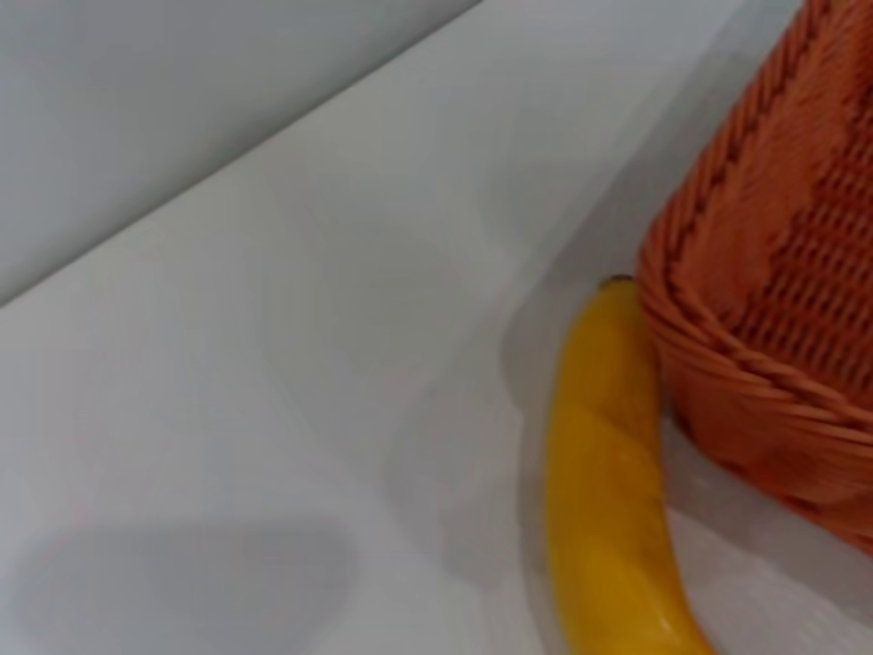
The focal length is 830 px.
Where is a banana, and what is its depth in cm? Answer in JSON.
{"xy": [607, 464], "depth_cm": 27.0}
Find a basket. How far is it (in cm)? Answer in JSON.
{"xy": [764, 315], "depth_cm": 32.5}
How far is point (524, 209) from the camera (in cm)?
36.9
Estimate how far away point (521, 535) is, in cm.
29.4
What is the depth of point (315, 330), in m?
0.334
